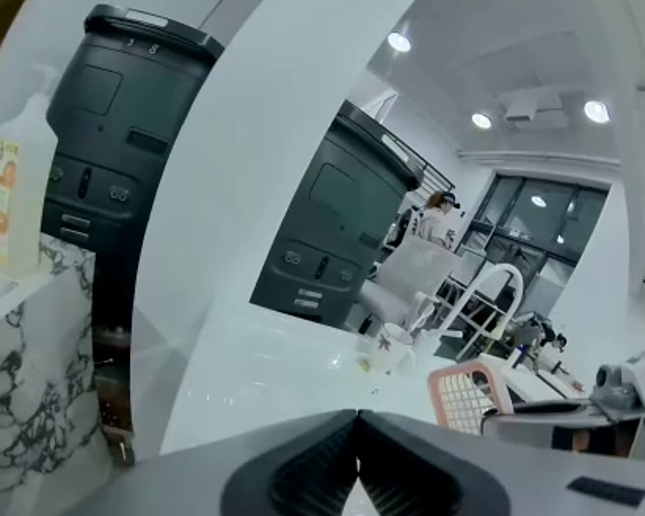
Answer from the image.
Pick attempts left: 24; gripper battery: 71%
How far does the camera sit from point (402,300)? Use meters.

1.402

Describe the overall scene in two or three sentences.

The view is a tilted, wide-angle shot of a bright indoor room, with a dark gripper at the bottom edge. A glossy white table holds a cup and a pink basket-like item, with large dark cases and a marble-patterned surface to the left. In the background, a person in a cap is near some chairs and dark-framed windows.

Give me the direct distance from point (526,138) to the pink tray near (468,397). Use meters.

6.931

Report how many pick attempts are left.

24 pick attempts

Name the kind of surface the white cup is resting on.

A glossy white tabletop

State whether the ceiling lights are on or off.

The ceiling lights are on.

